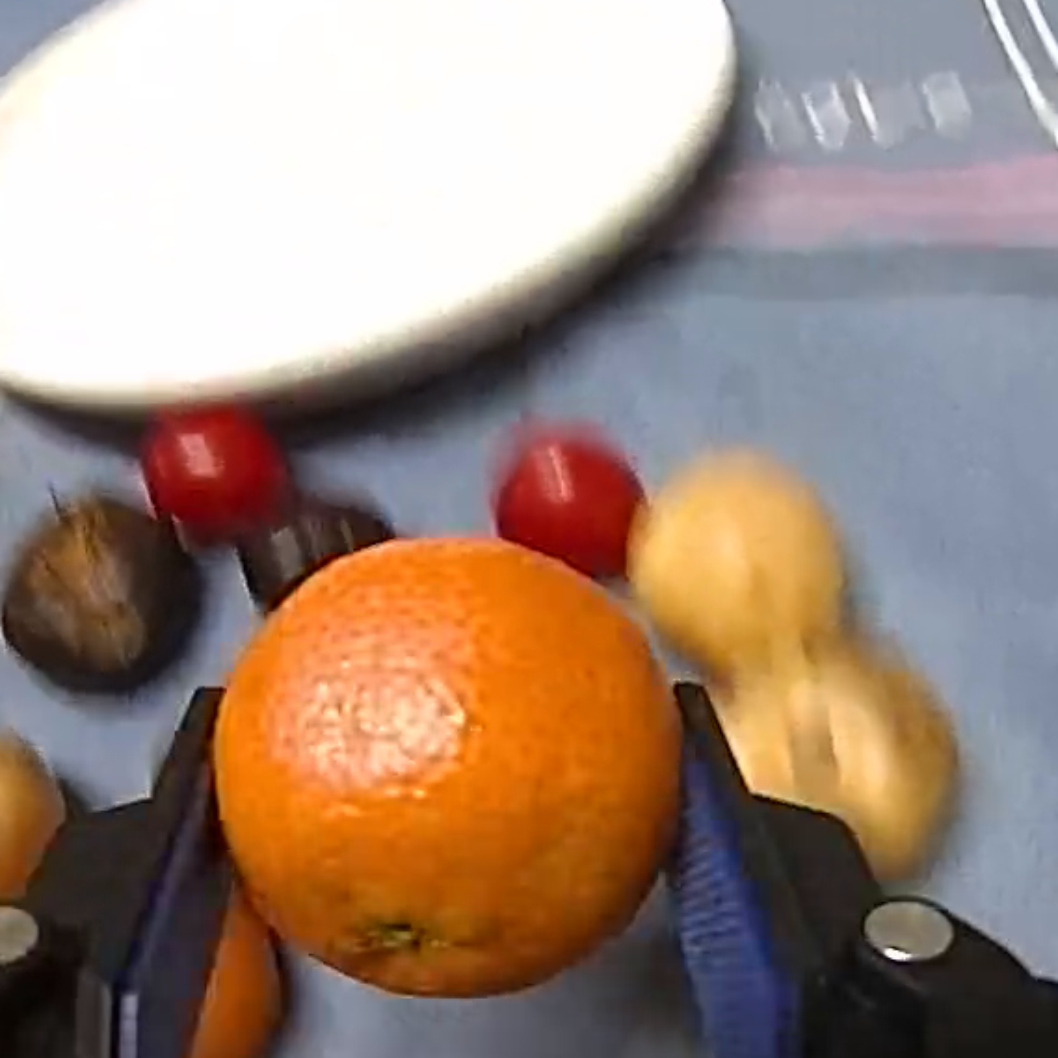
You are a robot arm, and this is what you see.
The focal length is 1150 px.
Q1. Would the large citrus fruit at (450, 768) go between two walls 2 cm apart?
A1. No.

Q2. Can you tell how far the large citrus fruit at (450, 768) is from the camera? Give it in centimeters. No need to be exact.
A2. 9 cm.

